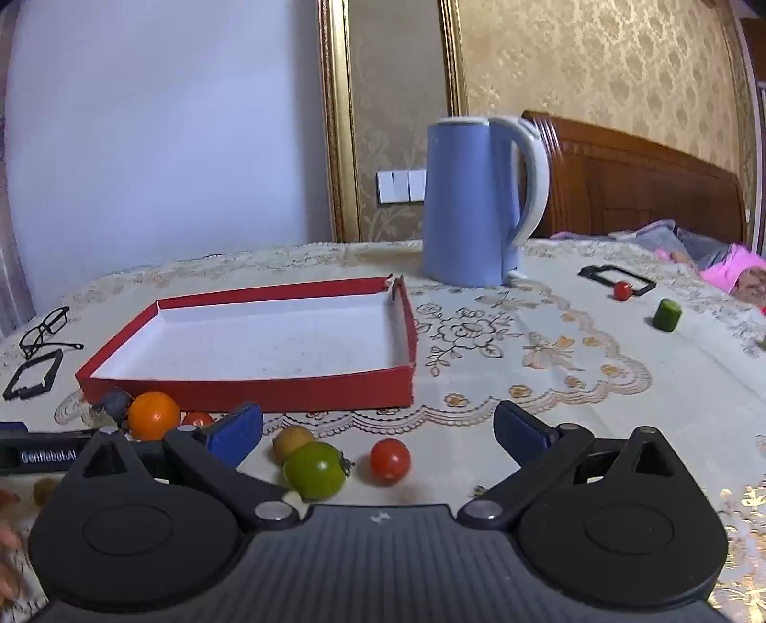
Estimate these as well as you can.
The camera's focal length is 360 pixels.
- Real-world size check: the small red tomato at 389,455 or the blue kettle at 474,221, which is smaller?
= small red tomato
- If the robot picked up the brown round fruit at 291,438 and carried it over to the blue kettle at 474,221, would it move up or down in the image?
= up
- Compared with the brown round fruit at 291,438, which side is the blue kettle at 474,221 on in the image, left or right?
= right
- Is the small red tomato at 389,455 supposed to come closer to the camera or go farther from the camera to get to the blue kettle at 474,221?
= farther
- In the image, to move the small red tomato at 389,455 to the blue kettle at 474,221, is the direction down or up?
= up
- The orange at 152,414 stays put; if you carried the blue kettle at 474,221 there, would you move it right or left across the image?
= left
- Pick the small red tomato at 389,455 as your reference: is the orange at 152,414 to the left or to the right in the frame?
= left
- Express, in the camera's frame, the shift needed to bring the blue kettle at 474,221 to the location of the green tomato at 315,470: left/right, up/down, forward/back. (Unit: inches) A rough figure will do. Use signs: + is right and down and forward.
= -6, 8, -10
